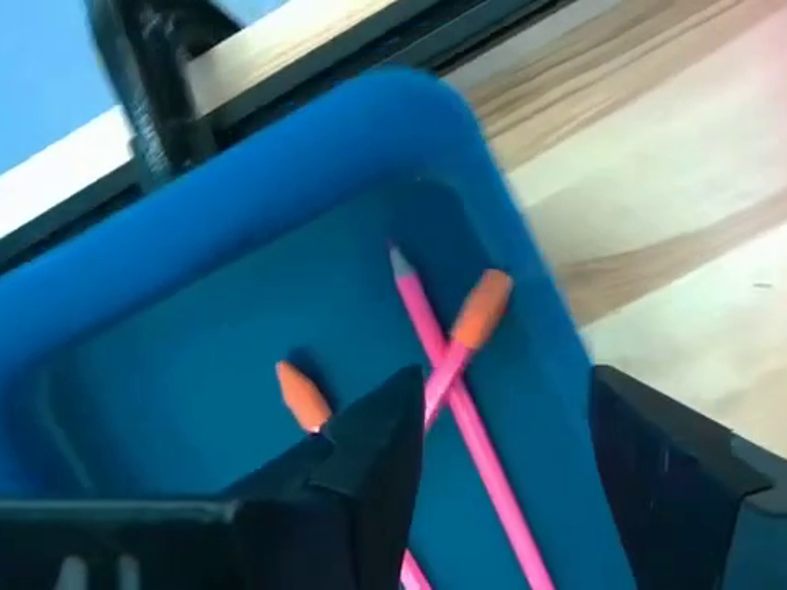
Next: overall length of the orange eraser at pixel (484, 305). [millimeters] My estimate is 26 mm.
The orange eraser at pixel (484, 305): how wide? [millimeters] Maybe 13 mm.
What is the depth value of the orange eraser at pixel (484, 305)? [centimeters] Close to 16.9 cm.
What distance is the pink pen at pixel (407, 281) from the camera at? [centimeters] Around 17.6 cm.
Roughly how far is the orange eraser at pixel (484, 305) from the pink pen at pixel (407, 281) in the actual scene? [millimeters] 27 mm or so.
